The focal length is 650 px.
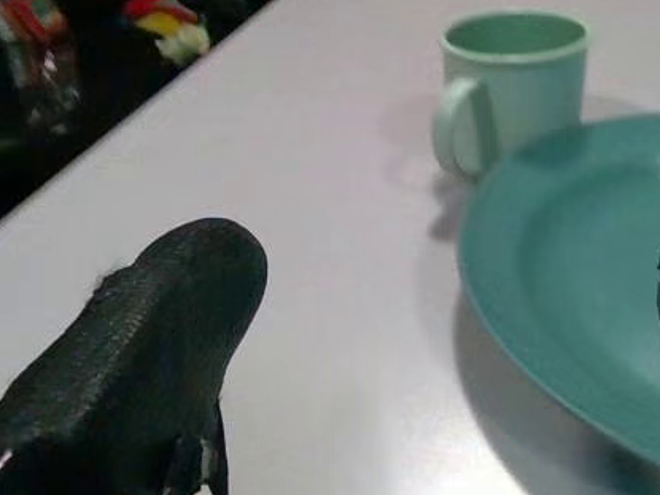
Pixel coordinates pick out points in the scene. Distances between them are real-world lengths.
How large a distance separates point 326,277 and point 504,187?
98 mm

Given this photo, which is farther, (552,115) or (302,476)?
(552,115)

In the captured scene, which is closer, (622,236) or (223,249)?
(223,249)

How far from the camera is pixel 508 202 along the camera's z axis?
0.977 ft

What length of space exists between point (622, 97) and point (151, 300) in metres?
0.438

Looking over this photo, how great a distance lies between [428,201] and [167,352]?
0.979ft

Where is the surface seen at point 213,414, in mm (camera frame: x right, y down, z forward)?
(-16, 23, 93)

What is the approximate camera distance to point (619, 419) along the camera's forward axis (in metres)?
0.191

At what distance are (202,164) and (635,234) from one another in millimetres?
277

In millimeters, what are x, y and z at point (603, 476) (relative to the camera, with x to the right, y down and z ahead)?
(93, 78, 215)

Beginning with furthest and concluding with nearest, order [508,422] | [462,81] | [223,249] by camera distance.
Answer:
[462,81]
[508,422]
[223,249]

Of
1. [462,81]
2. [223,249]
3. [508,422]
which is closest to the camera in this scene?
[223,249]

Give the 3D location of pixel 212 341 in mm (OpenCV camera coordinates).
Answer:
(-15, 12, 88)

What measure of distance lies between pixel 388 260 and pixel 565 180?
0.320ft

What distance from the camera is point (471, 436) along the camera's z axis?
9.33 inches

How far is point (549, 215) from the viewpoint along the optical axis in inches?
11.76

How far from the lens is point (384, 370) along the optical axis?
270 mm

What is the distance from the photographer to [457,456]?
9.16 inches

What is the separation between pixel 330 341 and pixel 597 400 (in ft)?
0.399

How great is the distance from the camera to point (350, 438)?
249 mm

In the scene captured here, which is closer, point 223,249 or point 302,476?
point 223,249

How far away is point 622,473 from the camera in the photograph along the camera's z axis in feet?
0.701

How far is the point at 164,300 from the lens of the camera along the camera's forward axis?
0.250 feet
